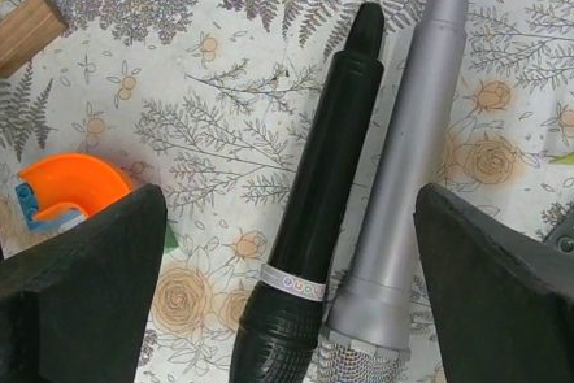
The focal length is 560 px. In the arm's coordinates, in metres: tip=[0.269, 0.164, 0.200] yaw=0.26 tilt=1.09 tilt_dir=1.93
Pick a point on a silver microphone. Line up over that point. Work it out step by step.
Silver microphone: at (365, 331)
Where the gripper would land: (354, 222)
Gap right in the image: about 0.008 m
Gap up in the image: about -0.056 m
Image right, in the arm's axes = (cos(yaw), sin(yaw)) = (cos(0.26), sin(0.26)) = (0.966, 0.257)
Image up, in the arm's axes = (-sin(yaw), cos(yaw)) = (-0.257, 0.966)
Move = gap right * image right + gap up * image up = 0.008 * (0.966, 0.257) + (-0.056) * (-0.257, 0.966) = (0.022, -0.052) m
Goal = tip + move = (0.269, 0.164) + (0.022, -0.052) = (0.291, 0.112) m
Length of the move = sqrt(0.022^2 + (-0.052)^2) = 0.056 m
Lined up to begin with (within 0.02 m)? 0.056 >= 0.02, so no
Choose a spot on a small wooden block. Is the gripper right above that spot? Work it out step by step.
Small wooden block: at (33, 24)
Where the gripper would land: (354, 222)
Gap right in the image: about -0.214 m
Gap up in the image: about 0.136 m
Image right, in the arm's axes = (cos(yaw), sin(yaw)) = (cos(0.26), sin(0.26)) = (0.966, 0.257)
Image up, in the arm's axes = (-sin(yaw), cos(yaw)) = (-0.257, 0.966)
Move = gap right * image right + gap up * image up = -0.214 * (0.966, 0.257) + 0.136 * (-0.257, 0.966) = (-0.242, 0.076) m
Goal = tip + move = (0.269, 0.164) + (-0.242, 0.076) = (0.027, 0.240) m
Length of the move = sqrt((-0.242)^2 + 0.076^2) = 0.254 m
Lined up (within 0.02 m)? 0.254 >= 0.02, so no
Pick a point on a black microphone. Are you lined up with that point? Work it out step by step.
Black microphone: at (281, 318)
Where the gripper would land: (354, 222)
Gap right in the image: about -0.036 m
Gap up in the image: about -0.051 m
Image right, in the arm's axes = (cos(yaw), sin(yaw)) = (cos(0.26), sin(0.26)) = (0.966, 0.257)
Image up, in the arm's axes = (-sin(yaw), cos(yaw)) = (-0.257, 0.966)
Move = gap right * image right + gap up * image up = -0.036 * (0.966, 0.257) + (-0.051) * (-0.257, 0.966) = (-0.022, -0.059) m
Goal = tip + move = (0.269, 0.164) + (-0.022, -0.059) = (0.247, 0.105) m
Length of the move = sqrt((-0.022)^2 + (-0.059)^2) = 0.063 m
Lined up (within 0.02 m)? 0.063 >= 0.02, so no
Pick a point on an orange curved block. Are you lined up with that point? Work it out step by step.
Orange curved block: at (74, 182)
Where the gripper would land: (354, 222)
Gap right in the image: about -0.163 m
Gap up in the image: about 0.024 m
Image right, in the arm's axes = (cos(yaw), sin(yaw)) = (cos(0.26), sin(0.26)) = (0.966, 0.257)
Image up, in the arm's axes = (-sin(yaw), cos(yaw)) = (-0.257, 0.966)
Move = gap right * image right + gap up * image up = -0.163 * (0.966, 0.257) + 0.024 * (-0.257, 0.966) = (-0.164, -0.019) m
Goal = tip + move = (0.269, 0.164) + (-0.164, -0.019) = (0.105, 0.145) m
Length of the move = sqrt((-0.164)^2 + (-0.019)^2) = 0.165 m
Lined up (within 0.02 m)? 0.165 >= 0.02, so no
